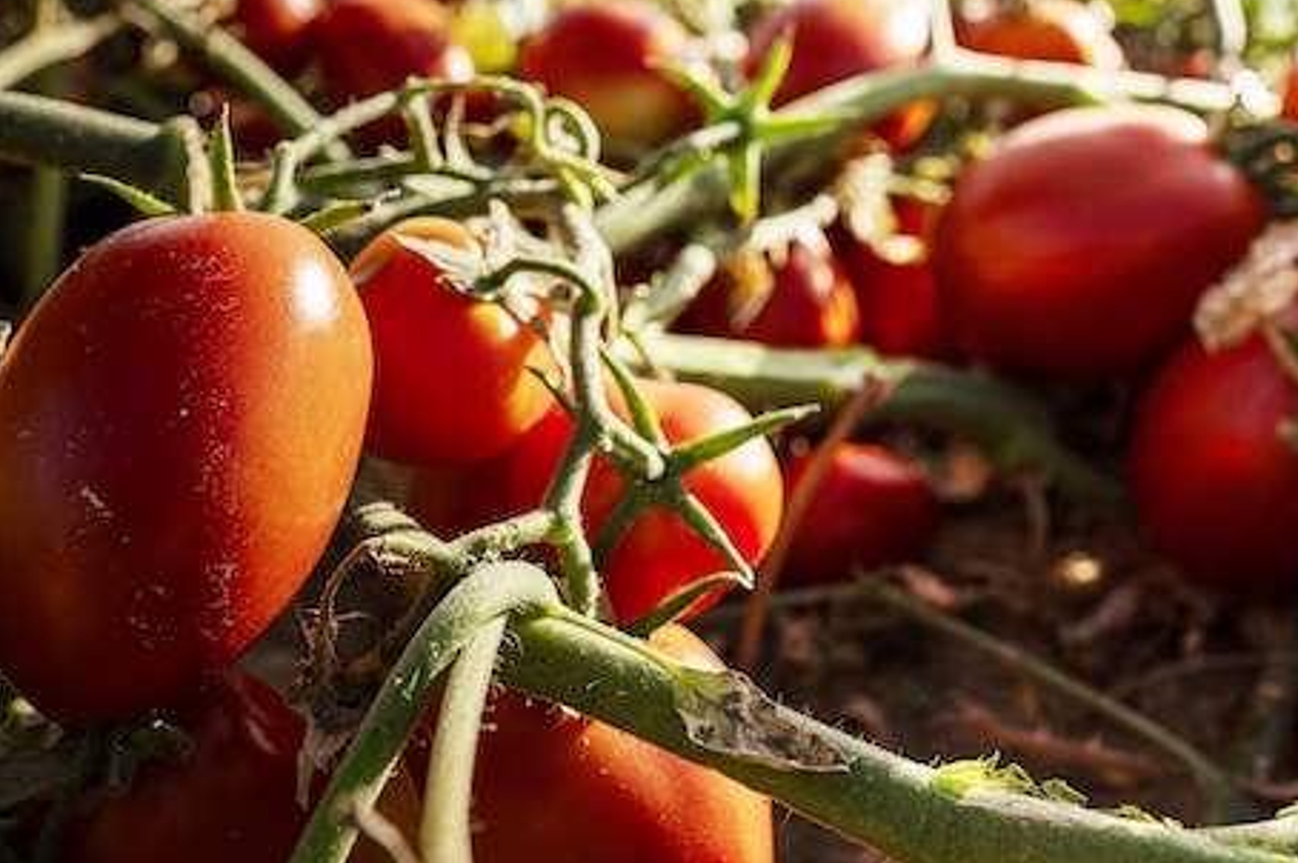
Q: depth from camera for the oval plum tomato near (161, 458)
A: about 14.8 inches
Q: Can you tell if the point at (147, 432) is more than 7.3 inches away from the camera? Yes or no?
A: yes
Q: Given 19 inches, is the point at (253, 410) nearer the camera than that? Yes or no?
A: yes
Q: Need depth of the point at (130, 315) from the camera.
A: about 15.1 inches
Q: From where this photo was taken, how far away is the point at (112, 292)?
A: about 15.2 inches
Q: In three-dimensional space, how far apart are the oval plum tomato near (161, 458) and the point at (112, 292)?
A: about 1.0 inches
